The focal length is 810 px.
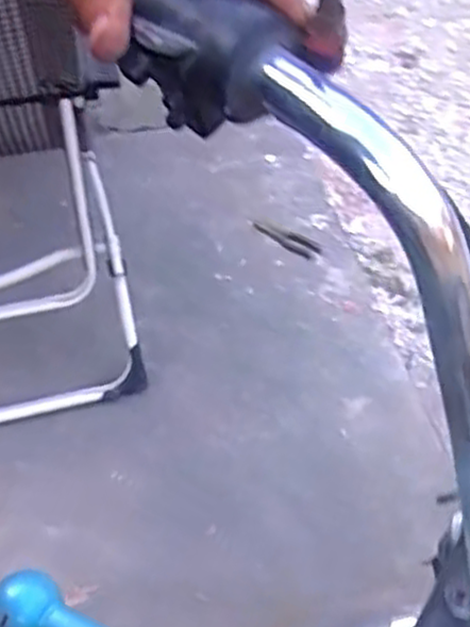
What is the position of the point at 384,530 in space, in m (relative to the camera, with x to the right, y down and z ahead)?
(0.240, 0.348, 1.276)

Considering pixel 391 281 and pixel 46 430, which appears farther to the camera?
pixel 391 281

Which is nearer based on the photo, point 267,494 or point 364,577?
point 364,577

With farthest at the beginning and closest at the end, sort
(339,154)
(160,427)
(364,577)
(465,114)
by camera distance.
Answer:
(465,114)
(160,427)
(364,577)
(339,154)

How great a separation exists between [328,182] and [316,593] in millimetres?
980

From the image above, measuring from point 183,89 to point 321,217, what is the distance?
4.871ft

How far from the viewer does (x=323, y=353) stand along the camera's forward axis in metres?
1.538

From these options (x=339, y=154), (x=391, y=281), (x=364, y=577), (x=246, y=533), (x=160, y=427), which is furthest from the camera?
(x=391, y=281)

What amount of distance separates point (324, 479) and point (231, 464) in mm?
165

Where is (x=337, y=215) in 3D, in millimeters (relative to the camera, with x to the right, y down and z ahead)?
(227, -216, 1785)

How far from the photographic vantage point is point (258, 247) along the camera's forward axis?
1743mm

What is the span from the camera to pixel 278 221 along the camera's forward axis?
1.792 meters

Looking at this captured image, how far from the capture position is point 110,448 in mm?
1412

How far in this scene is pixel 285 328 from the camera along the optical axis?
158.8 cm

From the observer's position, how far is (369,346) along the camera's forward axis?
156.0cm

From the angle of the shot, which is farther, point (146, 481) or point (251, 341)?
point (251, 341)

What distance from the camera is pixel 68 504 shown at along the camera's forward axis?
135.7cm

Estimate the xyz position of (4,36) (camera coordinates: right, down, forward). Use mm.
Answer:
(-294, -353, 1054)

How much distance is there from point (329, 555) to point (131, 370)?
1.634ft

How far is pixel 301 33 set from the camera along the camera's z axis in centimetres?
31.4

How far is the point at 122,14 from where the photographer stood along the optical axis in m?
0.310

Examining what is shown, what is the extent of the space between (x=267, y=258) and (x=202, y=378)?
0.348 metres

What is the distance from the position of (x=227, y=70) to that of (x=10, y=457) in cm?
123.3
